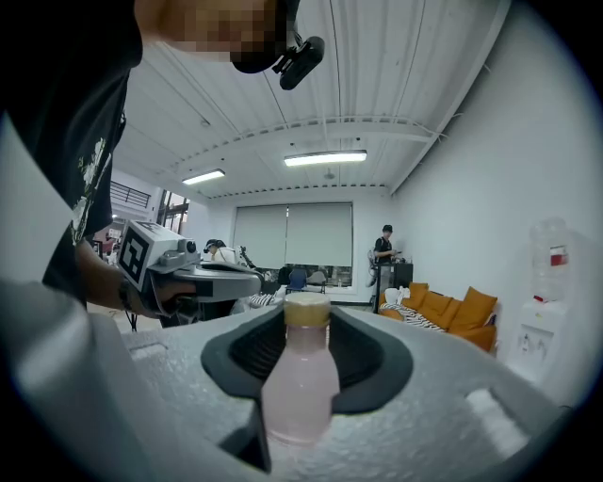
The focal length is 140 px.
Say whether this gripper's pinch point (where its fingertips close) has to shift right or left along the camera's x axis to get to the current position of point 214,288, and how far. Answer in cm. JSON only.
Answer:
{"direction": "left", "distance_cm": 9.6}

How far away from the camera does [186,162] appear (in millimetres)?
2353

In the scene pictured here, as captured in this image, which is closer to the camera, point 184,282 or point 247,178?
point 184,282

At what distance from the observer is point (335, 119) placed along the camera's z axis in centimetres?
163.4

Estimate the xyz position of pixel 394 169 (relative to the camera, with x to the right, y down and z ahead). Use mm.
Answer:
(1956, -1519, 2645)

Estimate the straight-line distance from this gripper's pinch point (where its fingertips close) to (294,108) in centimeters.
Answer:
226.8

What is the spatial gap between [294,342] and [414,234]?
10.833ft

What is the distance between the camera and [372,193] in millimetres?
3553

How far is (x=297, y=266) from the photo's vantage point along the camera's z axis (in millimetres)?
3975

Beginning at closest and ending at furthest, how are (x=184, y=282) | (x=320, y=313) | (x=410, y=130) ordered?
(x=320, y=313)
(x=184, y=282)
(x=410, y=130)

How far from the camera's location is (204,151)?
217.7 cm

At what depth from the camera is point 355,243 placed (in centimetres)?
355.7

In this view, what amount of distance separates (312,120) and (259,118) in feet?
2.49

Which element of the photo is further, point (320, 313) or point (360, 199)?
point (360, 199)

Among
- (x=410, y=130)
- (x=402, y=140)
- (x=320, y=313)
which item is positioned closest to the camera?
(x=320, y=313)

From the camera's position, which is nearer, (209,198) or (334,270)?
(334,270)

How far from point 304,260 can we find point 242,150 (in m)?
3.01

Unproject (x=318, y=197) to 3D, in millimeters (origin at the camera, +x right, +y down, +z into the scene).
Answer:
(382, -1158, 3835)

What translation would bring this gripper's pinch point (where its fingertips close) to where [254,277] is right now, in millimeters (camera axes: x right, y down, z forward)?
(-56, -5, 62)

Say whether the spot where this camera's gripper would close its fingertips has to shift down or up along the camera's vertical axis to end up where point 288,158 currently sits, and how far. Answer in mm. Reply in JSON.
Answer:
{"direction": "up", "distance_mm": 1294}

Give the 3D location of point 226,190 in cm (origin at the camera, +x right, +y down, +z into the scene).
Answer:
(-245.7, -151.5, 399.4)

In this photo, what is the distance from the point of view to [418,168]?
2.15 m

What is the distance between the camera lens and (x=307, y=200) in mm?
3895

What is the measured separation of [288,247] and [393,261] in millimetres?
2718

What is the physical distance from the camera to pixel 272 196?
4.10 m

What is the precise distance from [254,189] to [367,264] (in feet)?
12.49

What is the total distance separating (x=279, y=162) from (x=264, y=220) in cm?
202.1
